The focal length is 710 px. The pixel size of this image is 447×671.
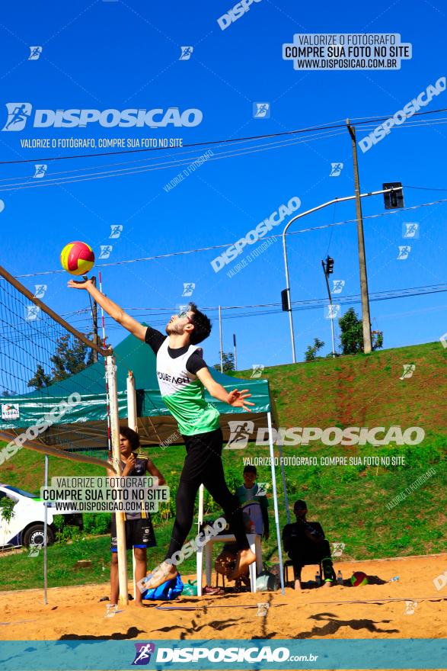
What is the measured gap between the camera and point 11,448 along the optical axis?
22.8 m

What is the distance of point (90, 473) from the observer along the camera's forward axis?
74.6 ft

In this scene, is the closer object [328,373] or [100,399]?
[100,399]

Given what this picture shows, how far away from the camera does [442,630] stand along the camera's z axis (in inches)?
188

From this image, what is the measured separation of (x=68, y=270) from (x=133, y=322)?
0.93 meters

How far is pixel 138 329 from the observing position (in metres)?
5.47

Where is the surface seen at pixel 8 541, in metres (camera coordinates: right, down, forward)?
(-4.68, 4.49, 15.41)

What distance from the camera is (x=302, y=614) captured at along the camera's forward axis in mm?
5441

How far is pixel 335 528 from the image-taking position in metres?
13.2

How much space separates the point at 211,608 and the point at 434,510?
861 cm

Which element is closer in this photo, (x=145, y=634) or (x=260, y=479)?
(x=145, y=634)

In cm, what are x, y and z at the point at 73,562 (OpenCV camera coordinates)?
(-272, 410, 1279)

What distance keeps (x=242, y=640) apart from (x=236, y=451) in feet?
71.8

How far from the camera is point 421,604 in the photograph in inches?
219

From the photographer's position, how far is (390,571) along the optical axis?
410 inches

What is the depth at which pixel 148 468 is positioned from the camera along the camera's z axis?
7.54 m

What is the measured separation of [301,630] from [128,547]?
9.05ft

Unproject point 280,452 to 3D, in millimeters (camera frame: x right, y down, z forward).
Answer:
(824, 1687, 10195)

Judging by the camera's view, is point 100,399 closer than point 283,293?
Yes

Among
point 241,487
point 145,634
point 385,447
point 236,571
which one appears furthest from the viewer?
point 385,447

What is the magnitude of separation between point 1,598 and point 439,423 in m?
19.0

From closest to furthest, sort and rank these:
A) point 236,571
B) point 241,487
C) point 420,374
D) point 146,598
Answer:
point 236,571
point 146,598
point 241,487
point 420,374

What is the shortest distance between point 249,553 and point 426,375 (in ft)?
82.3
